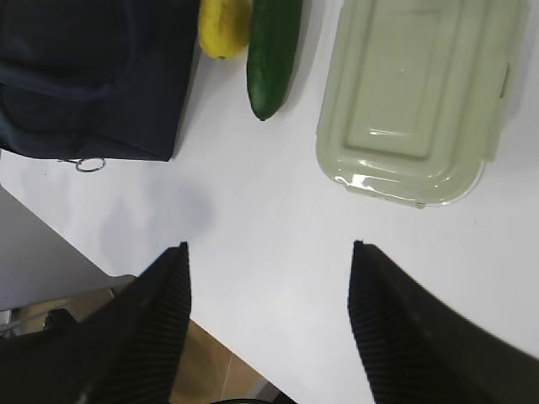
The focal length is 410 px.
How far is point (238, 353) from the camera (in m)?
0.402
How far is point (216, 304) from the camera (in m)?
0.421
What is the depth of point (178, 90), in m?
0.432
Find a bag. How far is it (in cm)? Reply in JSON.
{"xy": [96, 71], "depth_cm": 34.4}
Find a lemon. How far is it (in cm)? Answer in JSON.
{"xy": [225, 18], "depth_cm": 36.4}
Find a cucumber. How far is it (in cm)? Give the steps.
Position in the image: (275, 21)
Edge pixels: (248, 57), (293, 61)
Apparent size = √((293 - 248)² + (61 - 57)²) = 45 px
Physical size ≈ 3.7 cm
Distance = focal length · physical size / apparent size = 410 · 3.7 / 45 = 33.7 cm
